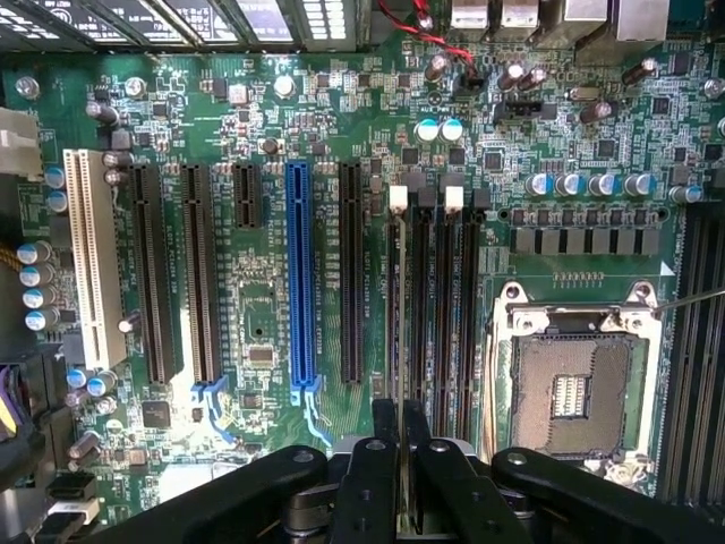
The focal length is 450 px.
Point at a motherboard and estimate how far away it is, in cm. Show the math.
Position in the image: (278, 243)
Opposite edges: (28, 291), (679, 256)
Size in pixels = √((679 − 28)² + (291 − 256)²) = 652 px
Actual size ≈ 26.9 cm
Depth = focal length × actual size ÷ size in pixels = 450 × 26.9 ÷ 652 = 18.6 cm
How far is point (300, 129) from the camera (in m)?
0.178
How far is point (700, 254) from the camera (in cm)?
18.5
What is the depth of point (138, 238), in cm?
17.4
